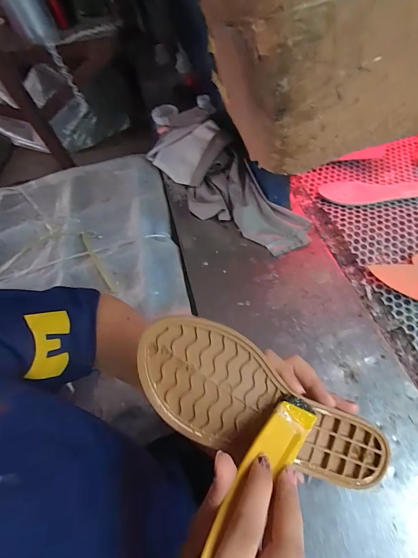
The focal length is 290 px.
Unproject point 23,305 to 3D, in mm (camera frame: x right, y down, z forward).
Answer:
(-181, 24, 327)

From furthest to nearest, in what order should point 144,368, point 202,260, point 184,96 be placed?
point 184,96
point 202,260
point 144,368

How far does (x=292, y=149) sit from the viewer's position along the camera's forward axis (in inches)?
15.83

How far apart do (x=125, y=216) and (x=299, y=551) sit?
1.910ft

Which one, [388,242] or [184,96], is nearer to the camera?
[388,242]

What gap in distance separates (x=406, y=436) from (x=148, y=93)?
1143mm

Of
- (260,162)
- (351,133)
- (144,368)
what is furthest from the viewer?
(260,162)

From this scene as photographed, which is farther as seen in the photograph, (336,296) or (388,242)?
(388,242)

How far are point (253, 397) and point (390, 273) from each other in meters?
0.346

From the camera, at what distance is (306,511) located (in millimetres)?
299

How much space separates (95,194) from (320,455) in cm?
64.5

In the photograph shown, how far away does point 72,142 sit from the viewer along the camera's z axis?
0.964m

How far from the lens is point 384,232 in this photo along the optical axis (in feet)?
1.584

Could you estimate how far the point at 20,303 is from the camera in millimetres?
326

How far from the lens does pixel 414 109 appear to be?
1.242 feet

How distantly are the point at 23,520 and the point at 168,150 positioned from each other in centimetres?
62.2

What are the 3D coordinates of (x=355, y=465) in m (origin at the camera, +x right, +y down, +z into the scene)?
(0.134, 0.167, 0.252)

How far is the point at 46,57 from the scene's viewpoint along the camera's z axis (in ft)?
2.201

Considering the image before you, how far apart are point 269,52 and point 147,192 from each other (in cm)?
38.2

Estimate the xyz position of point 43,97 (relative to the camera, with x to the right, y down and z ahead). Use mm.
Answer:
(-456, -523, 885)

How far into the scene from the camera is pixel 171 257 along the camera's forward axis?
1.718 ft

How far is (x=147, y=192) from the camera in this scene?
633 mm

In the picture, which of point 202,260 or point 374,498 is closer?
point 374,498
